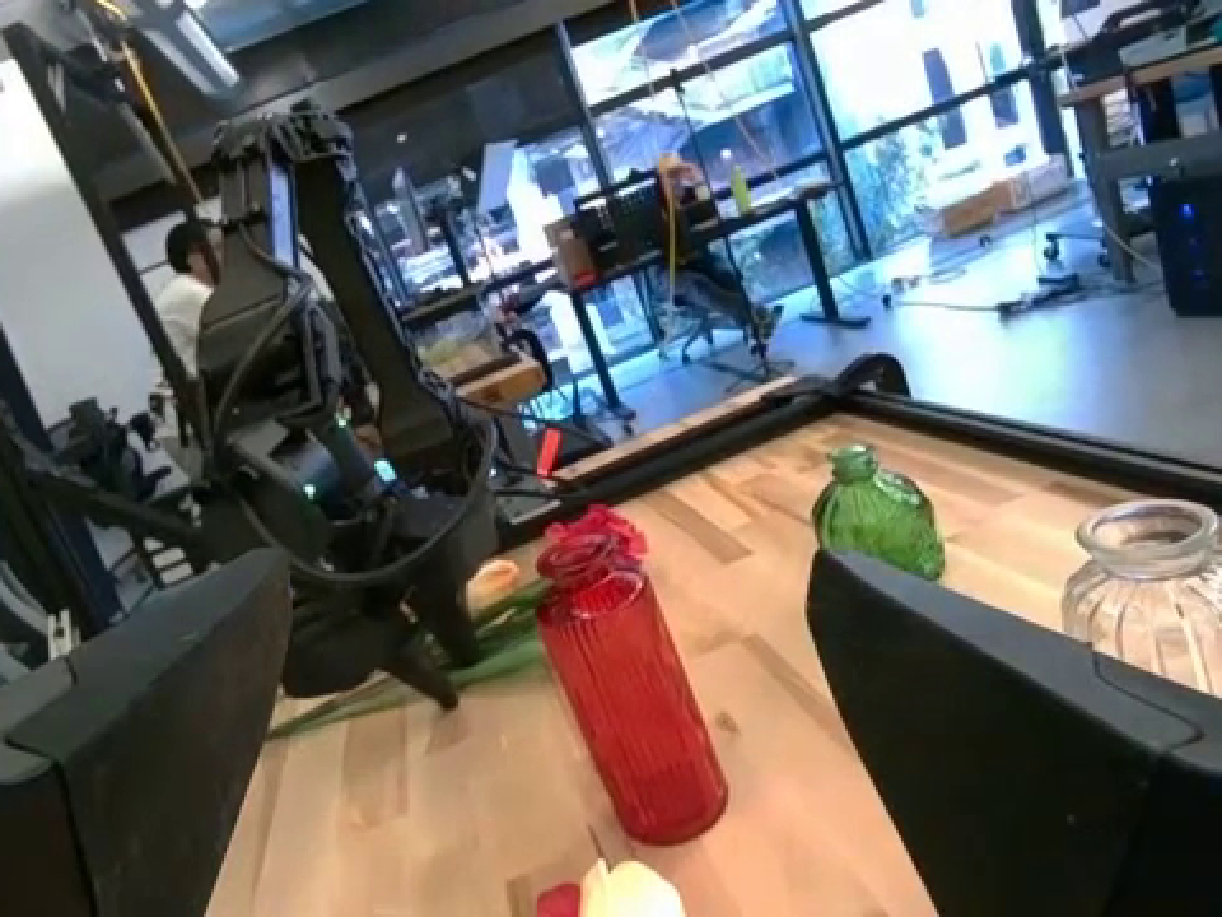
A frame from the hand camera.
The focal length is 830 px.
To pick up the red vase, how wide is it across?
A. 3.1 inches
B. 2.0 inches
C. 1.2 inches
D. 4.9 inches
B. 2.0 inches
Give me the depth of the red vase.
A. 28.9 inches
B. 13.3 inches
B. 13.3 inches
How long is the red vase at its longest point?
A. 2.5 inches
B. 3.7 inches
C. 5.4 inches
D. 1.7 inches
C. 5.4 inches
